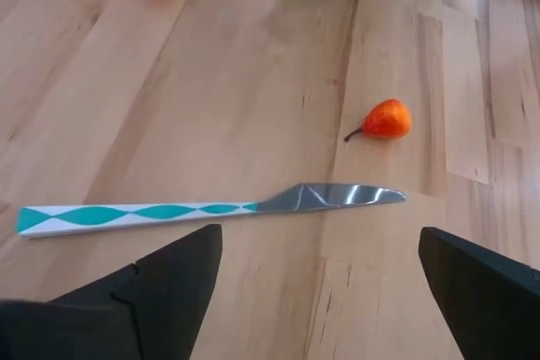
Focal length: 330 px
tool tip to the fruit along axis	138 mm
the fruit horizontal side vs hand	right
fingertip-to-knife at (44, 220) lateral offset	137 mm to the left
